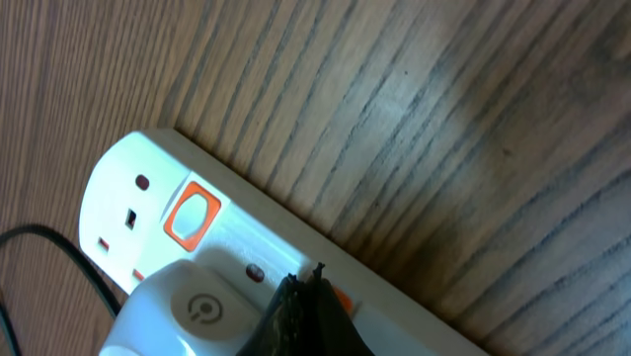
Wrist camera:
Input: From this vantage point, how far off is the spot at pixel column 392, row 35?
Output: 97 mm
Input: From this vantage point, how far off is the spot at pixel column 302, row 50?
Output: 109 mm
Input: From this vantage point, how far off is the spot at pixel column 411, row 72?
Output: 97 mm
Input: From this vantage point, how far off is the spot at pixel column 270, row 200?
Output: 123 mm
